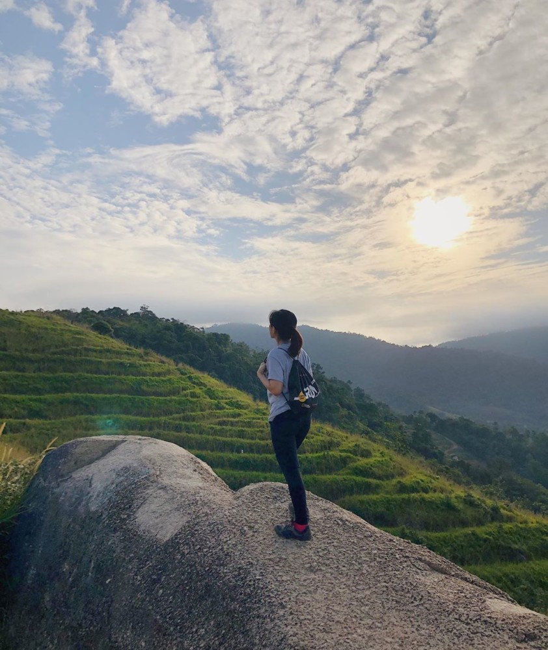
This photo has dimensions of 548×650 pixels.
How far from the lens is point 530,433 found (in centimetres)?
6206

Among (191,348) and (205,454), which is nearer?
(205,454)

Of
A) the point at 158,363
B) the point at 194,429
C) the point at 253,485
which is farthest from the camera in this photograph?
the point at 158,363

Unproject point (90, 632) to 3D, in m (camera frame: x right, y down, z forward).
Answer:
(-1.96, 3.30, 4.94)

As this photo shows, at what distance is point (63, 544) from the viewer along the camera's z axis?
230 inches

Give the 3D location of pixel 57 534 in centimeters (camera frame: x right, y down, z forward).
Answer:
(-280, 272, 597)

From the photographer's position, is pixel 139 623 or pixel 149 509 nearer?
pixel 139 623

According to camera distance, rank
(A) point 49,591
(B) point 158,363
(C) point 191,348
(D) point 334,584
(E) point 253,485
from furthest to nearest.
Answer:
(C) point 191,348, (B) point 158,363, (E) point 253,485, (A) point 49,591, (D) point 334,584

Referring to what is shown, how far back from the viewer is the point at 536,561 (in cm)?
1603

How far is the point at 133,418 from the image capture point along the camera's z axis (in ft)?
72.2

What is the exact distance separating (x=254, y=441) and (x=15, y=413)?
10.8m

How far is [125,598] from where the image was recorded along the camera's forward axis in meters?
4.87

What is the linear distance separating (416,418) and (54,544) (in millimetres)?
48133

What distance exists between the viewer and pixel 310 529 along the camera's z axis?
17.8 ft

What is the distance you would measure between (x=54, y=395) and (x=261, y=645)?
862 inches

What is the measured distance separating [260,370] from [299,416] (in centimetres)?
70

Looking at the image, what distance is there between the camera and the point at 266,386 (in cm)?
541

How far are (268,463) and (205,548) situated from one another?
15182 mm

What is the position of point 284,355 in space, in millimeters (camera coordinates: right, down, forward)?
(126, 354, 5406)

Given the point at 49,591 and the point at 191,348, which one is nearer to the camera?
the point at 49,591

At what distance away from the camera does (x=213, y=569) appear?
4.70 meters

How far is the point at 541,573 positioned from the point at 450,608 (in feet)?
45.4

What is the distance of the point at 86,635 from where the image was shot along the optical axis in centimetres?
495
